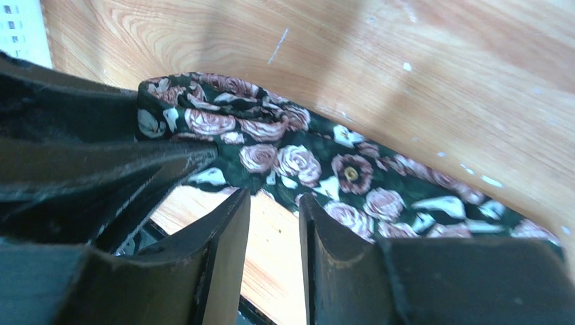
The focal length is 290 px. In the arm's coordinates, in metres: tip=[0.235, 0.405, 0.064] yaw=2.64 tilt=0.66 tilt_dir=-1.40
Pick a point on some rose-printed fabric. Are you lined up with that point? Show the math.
Rose-printed fabric: at (292, 155)
Going straight down, the gripper lands at: (298, 173)
Error right in the picture ≈ -0.003 m
Error up in the picture ≈ 0.012 m
Picture right, in the arm's axes = (cos(yaw), sin(yaw)) = (cos(2.64), sin(2.64)) = (-0.877, 0.481)
Picture up, in the arm's axes = (-sin(yaw), cos(yaw)) = (-0.481, -0.877)
Move = error right × picture right + error up × picture up = -0.003 × (-0.877, 0.481) + 0.012 × (-0.481, -0.877) = (-0.003, -0.012) m
Goal = tip + move = (0.235, 0.405) + (-0.003, -0.012) = (0.232, 0.393) m
Distance to move = √((-0.003)² + (-0.012)²) = 0.012 m
Lined up (within 0.02 m)? 0.012 < 0.02, so yes
